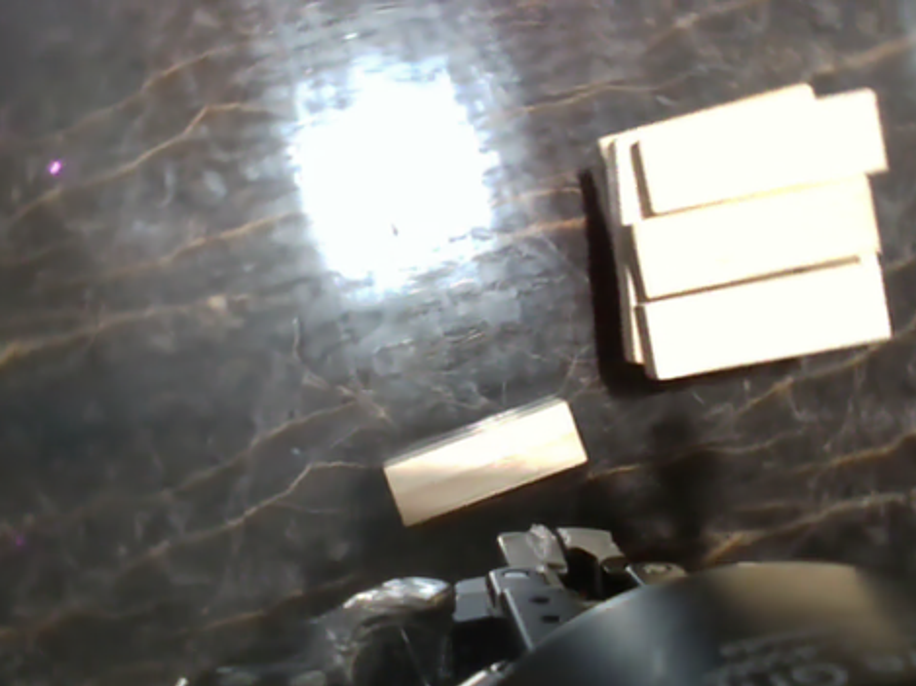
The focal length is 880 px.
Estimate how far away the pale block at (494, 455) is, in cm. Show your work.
Real size ≈ 7.5 cm
Edges: (391, 493), (575, 427)
Apparent size = √((575 - 391)² + (493 - 427)²) = 195 px
Distance = focal length · real size / apparent size = 880 · 7.5 / 195 = 33.8 cm
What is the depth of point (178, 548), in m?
0.353
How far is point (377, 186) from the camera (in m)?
0.349
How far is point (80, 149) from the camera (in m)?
0.346
